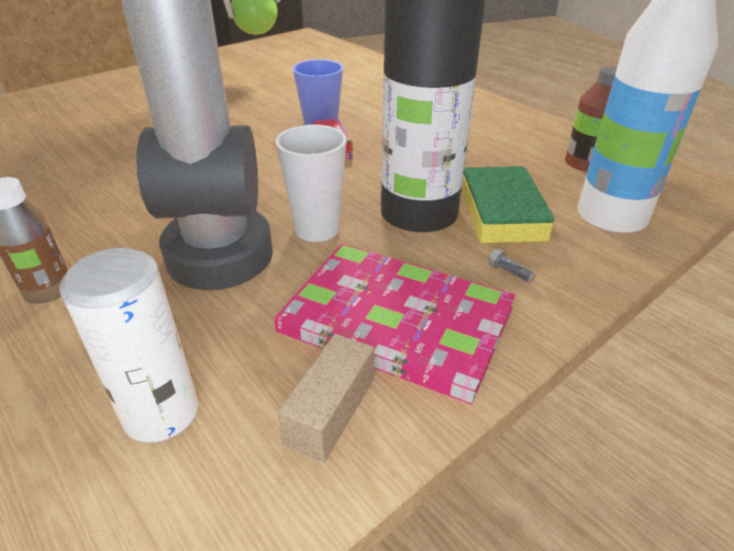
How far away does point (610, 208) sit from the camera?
1.870 feet

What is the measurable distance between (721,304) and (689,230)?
119.8 cm

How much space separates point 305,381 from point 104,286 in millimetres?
143

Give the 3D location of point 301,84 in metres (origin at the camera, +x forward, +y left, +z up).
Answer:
(0.732, 0.088, 0.258)

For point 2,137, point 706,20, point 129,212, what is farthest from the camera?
point 2,137

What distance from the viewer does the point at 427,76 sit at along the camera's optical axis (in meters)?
0.48

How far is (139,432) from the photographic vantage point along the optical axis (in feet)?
1.20

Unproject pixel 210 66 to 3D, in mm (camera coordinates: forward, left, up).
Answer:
(412, 119, 158)

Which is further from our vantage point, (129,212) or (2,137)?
(2,137)

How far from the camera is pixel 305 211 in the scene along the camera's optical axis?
540 mm

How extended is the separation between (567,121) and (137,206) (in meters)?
0.61

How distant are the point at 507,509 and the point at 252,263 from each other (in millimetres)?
848

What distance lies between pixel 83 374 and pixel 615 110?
52.9 centimetres

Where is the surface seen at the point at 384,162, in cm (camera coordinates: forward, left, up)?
(55.9, -1.8, 11.7)

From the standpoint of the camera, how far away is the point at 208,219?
47.9 centimetres

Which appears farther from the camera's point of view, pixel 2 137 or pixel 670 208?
pixel 2 137

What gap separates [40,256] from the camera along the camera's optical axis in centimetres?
46.8

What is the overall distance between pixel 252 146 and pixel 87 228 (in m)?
0.23

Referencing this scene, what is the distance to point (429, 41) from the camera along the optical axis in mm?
459

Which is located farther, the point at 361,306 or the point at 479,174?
the point at 479,174

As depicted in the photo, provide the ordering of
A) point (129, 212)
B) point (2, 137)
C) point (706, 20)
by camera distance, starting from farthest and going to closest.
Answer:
point (2, 137)
point (129, 212)
point (706, 20)

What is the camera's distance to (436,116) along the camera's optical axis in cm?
49.9

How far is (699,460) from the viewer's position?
3.847 ft
